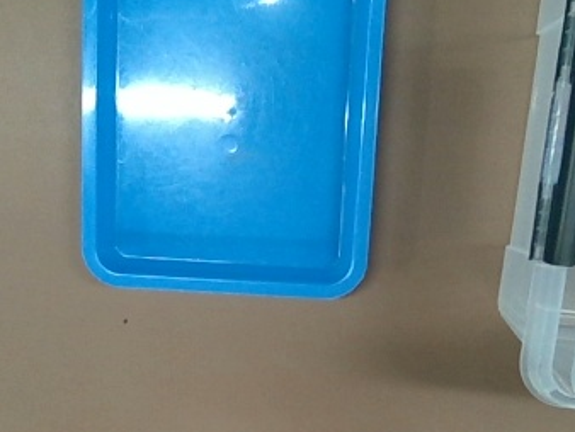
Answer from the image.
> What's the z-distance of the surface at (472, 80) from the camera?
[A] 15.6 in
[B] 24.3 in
B
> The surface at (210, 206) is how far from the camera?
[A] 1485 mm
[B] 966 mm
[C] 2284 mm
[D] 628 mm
D
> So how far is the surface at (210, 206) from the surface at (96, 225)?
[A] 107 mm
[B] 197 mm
A
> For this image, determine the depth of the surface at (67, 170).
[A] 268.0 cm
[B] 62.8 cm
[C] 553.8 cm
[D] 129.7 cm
B
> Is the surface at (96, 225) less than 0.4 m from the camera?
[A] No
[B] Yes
A
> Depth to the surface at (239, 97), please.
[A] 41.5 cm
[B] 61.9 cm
B
